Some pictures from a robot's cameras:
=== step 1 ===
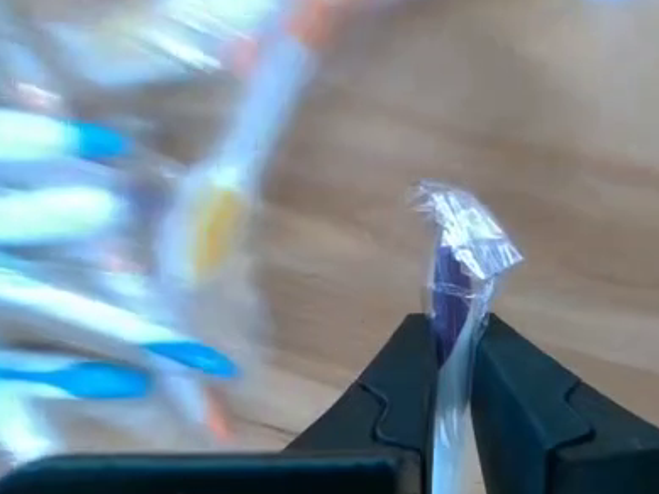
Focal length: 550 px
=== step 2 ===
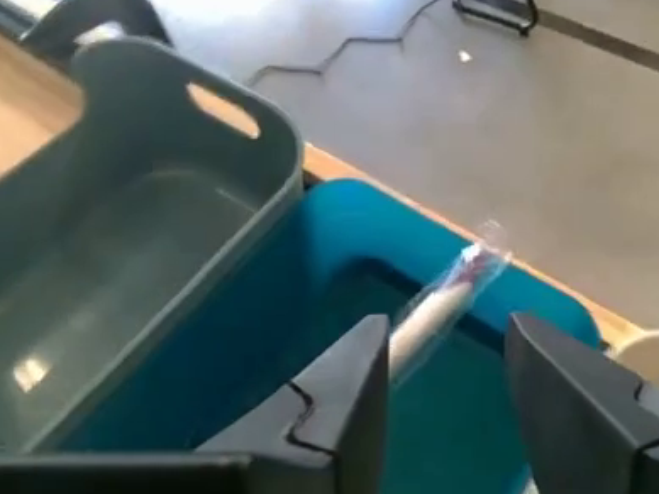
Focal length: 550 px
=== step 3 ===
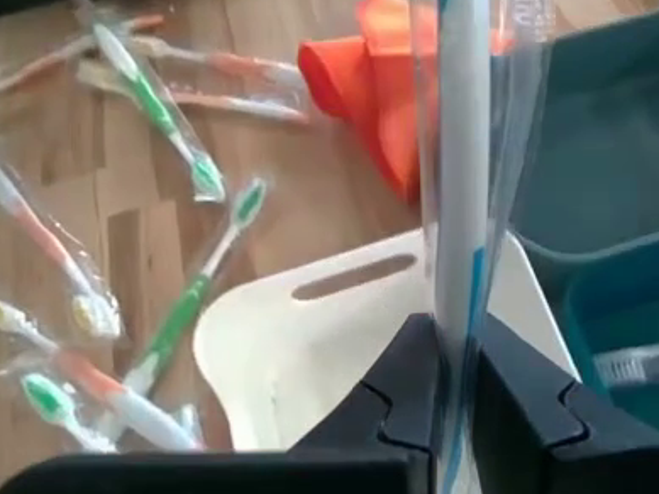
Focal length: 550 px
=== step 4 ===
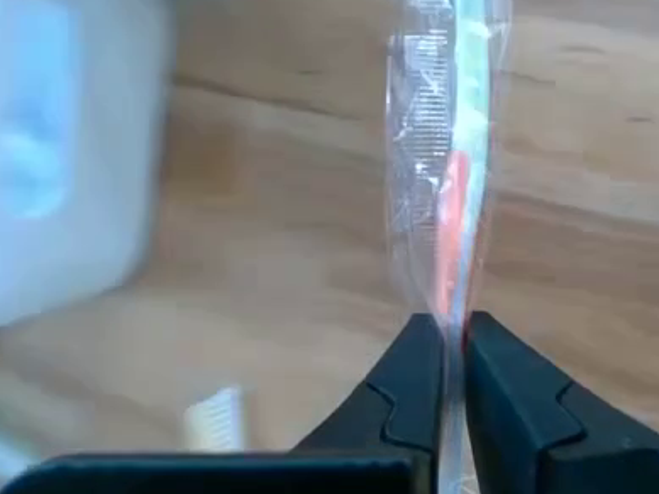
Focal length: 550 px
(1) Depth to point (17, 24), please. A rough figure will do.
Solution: roughly 153 mm
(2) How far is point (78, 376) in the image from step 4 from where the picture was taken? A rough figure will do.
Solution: roughly 229 mm
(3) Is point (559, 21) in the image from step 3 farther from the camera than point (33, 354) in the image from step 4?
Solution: yes
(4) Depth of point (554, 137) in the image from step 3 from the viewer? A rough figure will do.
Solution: roughly 317 mm
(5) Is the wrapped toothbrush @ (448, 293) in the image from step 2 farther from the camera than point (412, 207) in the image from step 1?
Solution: yes
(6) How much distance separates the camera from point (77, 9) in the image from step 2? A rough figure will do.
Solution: roughly 376 mm
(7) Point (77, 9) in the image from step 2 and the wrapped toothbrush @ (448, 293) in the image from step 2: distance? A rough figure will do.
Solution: roughly 323 mm
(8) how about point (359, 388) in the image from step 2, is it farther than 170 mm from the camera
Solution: no
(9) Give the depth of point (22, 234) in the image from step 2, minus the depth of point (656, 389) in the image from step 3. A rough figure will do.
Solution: 41 mm
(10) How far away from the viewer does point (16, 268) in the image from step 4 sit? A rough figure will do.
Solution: roughly 167 mm
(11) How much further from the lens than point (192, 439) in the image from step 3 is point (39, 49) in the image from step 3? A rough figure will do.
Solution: roughly 166 mm
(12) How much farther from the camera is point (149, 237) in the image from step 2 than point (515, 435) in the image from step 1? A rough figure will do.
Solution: 236 mm
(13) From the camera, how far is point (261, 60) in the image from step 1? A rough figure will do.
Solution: roughly 138 mm
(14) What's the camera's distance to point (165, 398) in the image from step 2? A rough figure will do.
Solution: roughly 211 mm
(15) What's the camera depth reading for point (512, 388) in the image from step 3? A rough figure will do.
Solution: roughly 70 mm
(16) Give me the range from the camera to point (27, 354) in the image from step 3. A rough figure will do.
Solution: roughly 329 mm
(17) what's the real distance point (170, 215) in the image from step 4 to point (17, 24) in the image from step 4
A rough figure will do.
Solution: roughly 80 mm
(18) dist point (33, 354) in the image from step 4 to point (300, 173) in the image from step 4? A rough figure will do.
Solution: roughly 132 mm
